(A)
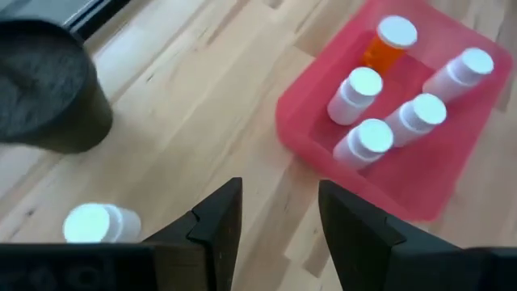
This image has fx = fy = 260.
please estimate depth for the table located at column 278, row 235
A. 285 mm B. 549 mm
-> A.
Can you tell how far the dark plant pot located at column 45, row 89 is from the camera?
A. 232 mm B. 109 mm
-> A.
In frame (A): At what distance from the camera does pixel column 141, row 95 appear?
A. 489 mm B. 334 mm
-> B.
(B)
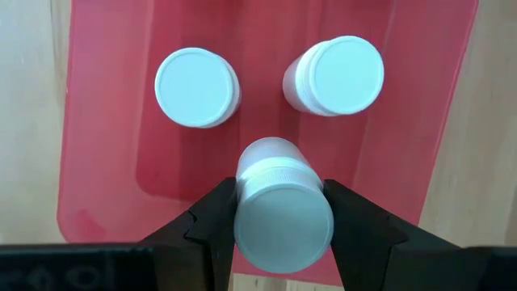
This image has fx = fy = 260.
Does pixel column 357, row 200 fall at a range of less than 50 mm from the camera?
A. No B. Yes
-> A.
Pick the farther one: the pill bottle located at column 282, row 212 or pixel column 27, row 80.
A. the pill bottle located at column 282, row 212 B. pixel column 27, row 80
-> B.
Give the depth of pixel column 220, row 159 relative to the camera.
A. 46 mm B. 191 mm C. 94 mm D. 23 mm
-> B.
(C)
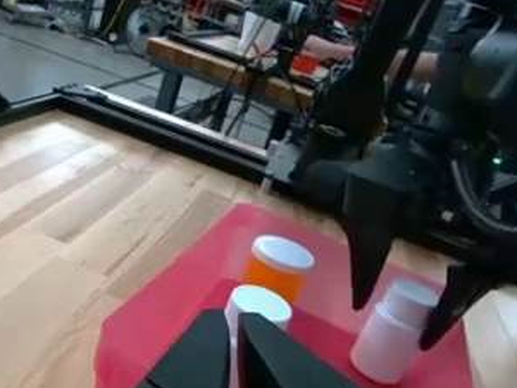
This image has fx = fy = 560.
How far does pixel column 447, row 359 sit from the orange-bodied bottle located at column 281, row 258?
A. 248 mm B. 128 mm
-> B.
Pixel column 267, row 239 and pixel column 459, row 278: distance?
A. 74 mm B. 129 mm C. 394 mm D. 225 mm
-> B.
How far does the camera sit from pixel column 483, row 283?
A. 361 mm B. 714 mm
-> A.
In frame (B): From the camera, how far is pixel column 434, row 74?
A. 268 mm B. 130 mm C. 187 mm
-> C.
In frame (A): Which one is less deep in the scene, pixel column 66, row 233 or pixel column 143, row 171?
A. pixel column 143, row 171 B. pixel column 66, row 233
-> B.
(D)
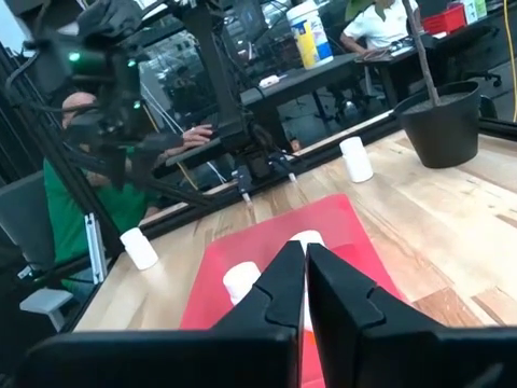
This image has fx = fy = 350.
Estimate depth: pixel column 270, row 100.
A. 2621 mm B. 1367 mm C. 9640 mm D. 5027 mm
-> B.
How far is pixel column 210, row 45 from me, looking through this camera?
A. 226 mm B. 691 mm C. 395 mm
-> B.
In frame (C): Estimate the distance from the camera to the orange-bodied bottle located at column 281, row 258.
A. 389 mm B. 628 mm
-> A.
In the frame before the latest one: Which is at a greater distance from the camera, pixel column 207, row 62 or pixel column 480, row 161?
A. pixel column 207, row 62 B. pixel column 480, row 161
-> A.
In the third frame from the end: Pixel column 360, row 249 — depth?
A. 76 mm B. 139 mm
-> A.
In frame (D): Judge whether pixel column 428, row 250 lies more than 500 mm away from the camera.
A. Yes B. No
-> B.
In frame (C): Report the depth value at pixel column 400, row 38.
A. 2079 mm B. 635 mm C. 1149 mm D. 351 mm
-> B.
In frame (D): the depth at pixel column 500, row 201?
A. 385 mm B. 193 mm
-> A.
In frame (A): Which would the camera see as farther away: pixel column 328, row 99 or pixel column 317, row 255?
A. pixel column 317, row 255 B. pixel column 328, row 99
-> B.
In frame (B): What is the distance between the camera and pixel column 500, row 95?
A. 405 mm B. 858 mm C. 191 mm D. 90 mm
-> C.
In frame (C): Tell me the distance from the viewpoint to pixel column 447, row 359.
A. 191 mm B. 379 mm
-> B.
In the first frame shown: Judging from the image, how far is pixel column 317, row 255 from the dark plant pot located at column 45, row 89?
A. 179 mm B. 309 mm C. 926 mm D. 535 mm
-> B.
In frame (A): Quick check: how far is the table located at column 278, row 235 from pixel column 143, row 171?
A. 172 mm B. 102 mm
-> A.
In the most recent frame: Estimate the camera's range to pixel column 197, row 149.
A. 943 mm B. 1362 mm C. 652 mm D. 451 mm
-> B.
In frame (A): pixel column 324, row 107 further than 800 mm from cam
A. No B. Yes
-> A.
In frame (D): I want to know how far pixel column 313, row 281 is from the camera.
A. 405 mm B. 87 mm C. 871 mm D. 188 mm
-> B.
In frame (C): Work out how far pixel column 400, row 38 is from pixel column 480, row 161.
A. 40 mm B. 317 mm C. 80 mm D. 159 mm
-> B.
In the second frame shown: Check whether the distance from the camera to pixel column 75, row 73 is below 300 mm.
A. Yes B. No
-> A.
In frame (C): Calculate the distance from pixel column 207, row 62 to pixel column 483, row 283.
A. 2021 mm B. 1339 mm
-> B.
